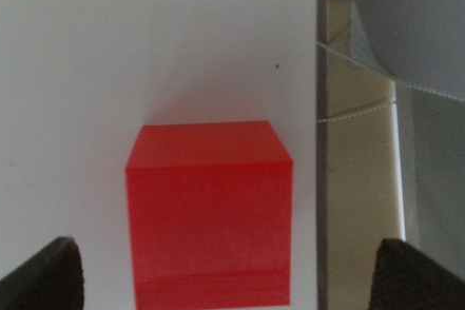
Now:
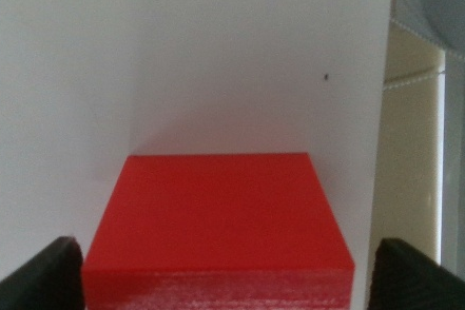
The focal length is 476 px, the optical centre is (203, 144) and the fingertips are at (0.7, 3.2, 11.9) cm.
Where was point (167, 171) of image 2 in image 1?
[171, 132]
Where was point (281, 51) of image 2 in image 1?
[245, 49]
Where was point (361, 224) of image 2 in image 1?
[307, 171]
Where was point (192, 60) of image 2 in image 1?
[185, 58]
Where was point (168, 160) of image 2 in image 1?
[170, 128]
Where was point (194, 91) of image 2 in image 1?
[187, 79]
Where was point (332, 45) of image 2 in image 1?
[280, 45]
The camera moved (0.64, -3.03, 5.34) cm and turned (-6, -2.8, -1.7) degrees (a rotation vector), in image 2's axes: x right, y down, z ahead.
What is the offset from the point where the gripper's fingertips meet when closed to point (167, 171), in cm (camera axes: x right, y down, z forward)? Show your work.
In image 1: (171, 132)
Lens distortion: small
With the camera's turn undone = (171, 132) rotated by (6, 2.8, 1.7) degrees = (195, 81)
Disparity in y = 81 - 171 = -90 px
Pixels from centre = 81 - 144 = -63 px
Depth = (focal length × move down - pixels from centre × move ahead) / disparity = (476 × (-3.03) - (-63) × 5.34) / (-90) = (-1442.28 - (-336.42)) / (-90) = -1105.86 / (-90) = 12.3 cm
Right of the camera = (x - centre x) × depth / focal length = (167 - 203) × 12.3 / 476 = -0.9 cm
Down from the camera = (y - centre y) × depth / focal length = (171 - 144) × 12.3 / 476 = 0.7 cm
Offset = (right, down, depth) - fingertips = (-0.9, 0.7, 12.3) - (0.7, 3.2, 11.9) = (-1.6, -2.5, 0.4) cm
Would the fingertips close on that exact spot? no
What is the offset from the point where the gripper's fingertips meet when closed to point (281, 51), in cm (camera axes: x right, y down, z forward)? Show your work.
In image 1: (245, 49)
Lens distortion: small
With the camera's turn undone = (245, 49) rotated by (6, 2.8, 1.7) degrees = (274, -3)
Disparity in y = -3 - 51 = -54 px
Pixels from centre = -3 - 144 = -147 px
Depth = (focal length × move down - pixels from centre × move ahead) / disparity = (476 × (-3.03) - (-147) × 5.34) / (-54) = (-1442.28 - (-784.98)) / (-54) = -657.3 / (-54) = 12.2 cm
Right of the camera = (x - centre x) × depth / focal length = (281 - 203) × 12.2 / 476 = 2.0 cm
Down from the camera = (y - centre y) × depth / focal length = (51 - 144) × 12.2 / 476 = -2.4 cm
Offset = (right, down, depth) - fingertips = (2.0, -2.4, 12.2) - (0.7, 3.2, 11.9) = (1.3, -5.6, 0.3) cm
Would the fingertips close on that exact spot? no
